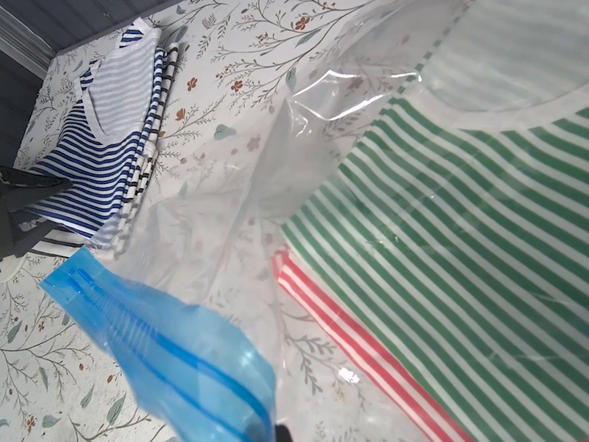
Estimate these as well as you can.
Operator: Kindly provide the distance between the point at [521, 176] and the red-striped garment at [381, 373].
a) 130 millimetres
b) 81 millimetres
Robot: a
Operator: Which is more close to camera, the point at [9, 48] or the point at [399, 134]?
a) the point at [9, 48]
b) the point at [399, 134]
Robot: b
Operator: Who is nearer to the camera, the point at [23, 345] or the red-striped garment at [381, 373]?
a) the red-striped garment at [381, 373]
b) the point at [23, 345]
Robot: a
Operator: What's the camera's distance to the point at [73, 73]?
a) 1227 millimetres
b) 594 millimetres
c) 2538 millimetres
Robot: b
Operator: what depth is the point at [495, 238] at
a) 326 millimetres
b) 540 millimetres
c) 197 millimetres
d) 894 millimetres
Robot: c
Operator: Please report the distance between the lens and the point at [521, 176].
a) 199 millimetres
b) 393 millimetres
Robot: a
Operator: please estimate depth for the point at [432, 229]
a) 120 millimetres
b) 377 millimetres
c) 68 millimetres
d) 213 millimetres
Robot: d
Operator: Work out how far the point at [432, 229] is from the point at [23, 345].
a) 484 millimetres
b) 239 millimetres
c) 979 millimetres
Robot: a
